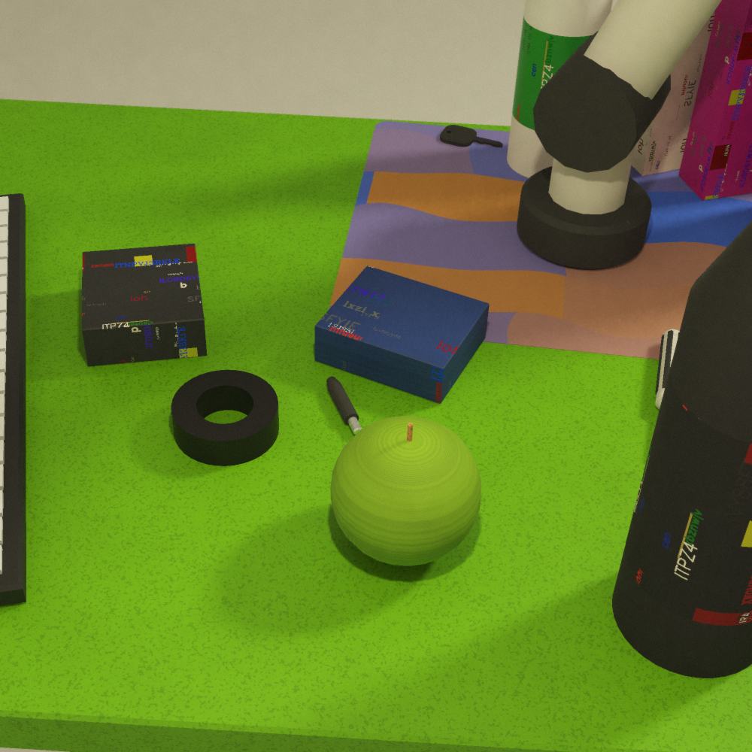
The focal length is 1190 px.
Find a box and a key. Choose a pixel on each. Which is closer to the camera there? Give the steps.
Box: at (141, 304), depth ≈ 71.4 cm
Key: at (464, 137), depth ≈ 93.2 cm
Compare the depths: 71.4 < 93.2
Closer to the camera: box
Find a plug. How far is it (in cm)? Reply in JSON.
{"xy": [344, 404], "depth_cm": 68.3}
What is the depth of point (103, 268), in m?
0.74
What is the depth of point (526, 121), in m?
0.87
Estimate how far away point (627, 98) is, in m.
0.72
